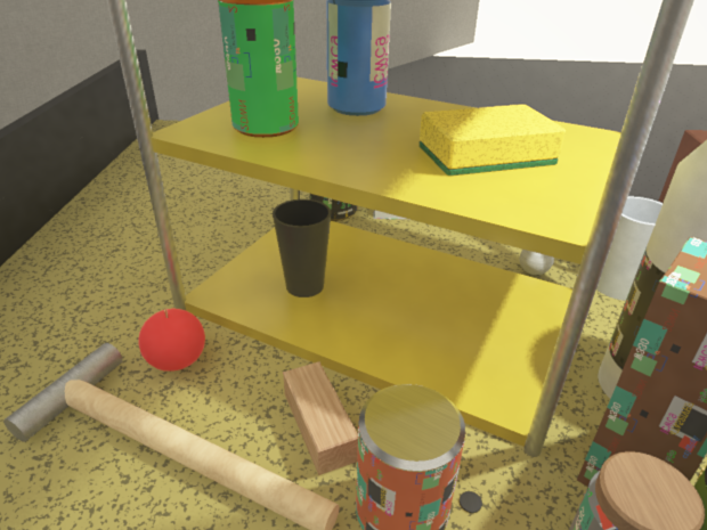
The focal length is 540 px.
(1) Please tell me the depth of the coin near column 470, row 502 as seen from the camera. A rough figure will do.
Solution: 44cm.
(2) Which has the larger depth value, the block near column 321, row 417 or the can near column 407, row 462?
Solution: The block.
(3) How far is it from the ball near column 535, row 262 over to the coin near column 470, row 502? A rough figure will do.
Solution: 34cm.
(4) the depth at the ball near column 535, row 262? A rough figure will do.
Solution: 68cm.
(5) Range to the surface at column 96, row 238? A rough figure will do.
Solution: 76cm.
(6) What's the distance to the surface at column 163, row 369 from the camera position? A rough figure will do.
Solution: 54cm.
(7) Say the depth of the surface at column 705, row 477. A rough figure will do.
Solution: 33cm.
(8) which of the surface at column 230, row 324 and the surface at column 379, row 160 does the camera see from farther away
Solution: The surface at column 230, row 324.
